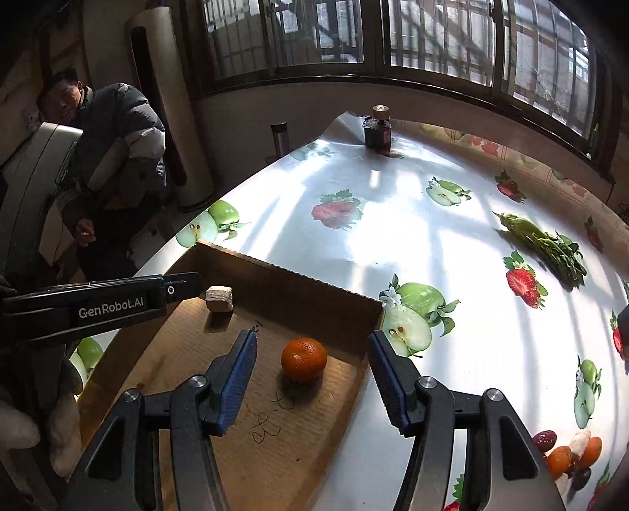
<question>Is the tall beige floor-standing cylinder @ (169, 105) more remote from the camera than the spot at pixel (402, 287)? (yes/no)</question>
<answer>Yes.</answer>
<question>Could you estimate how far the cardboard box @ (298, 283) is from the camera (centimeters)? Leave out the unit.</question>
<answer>20.0</answer>
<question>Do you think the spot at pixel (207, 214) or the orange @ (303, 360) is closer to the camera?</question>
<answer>orange @ (303, 360)</answer>
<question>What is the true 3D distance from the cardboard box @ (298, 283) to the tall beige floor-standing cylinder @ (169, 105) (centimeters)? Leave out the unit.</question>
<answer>174.1</answer>
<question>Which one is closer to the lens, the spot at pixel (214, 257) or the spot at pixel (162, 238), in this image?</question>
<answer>spot at pixel (214, 257)</answer>
